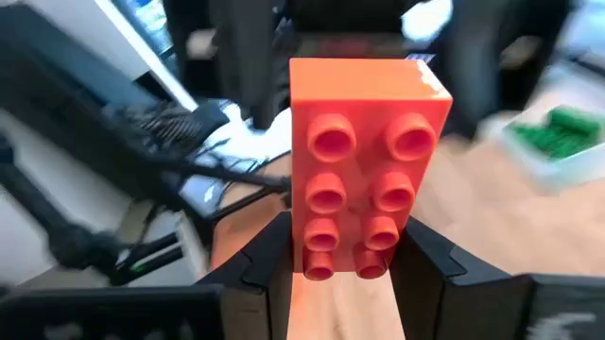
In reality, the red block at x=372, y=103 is 3 cm wide.
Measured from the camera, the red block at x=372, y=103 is 6 cm away.
